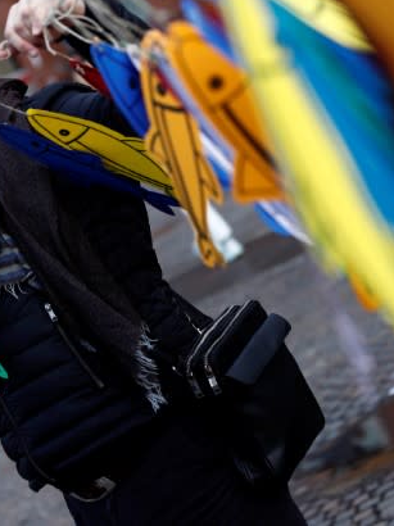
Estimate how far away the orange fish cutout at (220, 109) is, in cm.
170.1
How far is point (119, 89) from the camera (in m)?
2.262
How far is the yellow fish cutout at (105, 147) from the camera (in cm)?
255.3
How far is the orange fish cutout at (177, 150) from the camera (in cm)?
196.0
